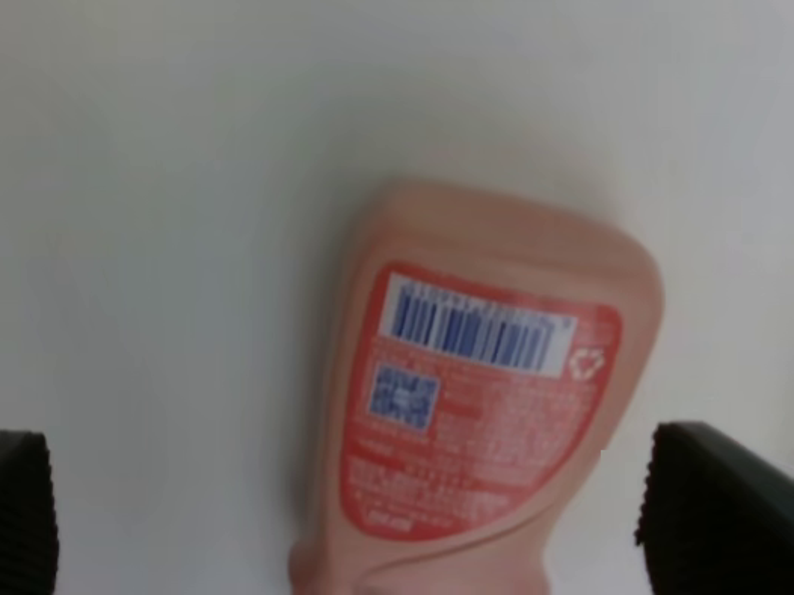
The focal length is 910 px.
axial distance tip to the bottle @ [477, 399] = 3.6 cm.
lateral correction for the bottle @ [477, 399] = Right.
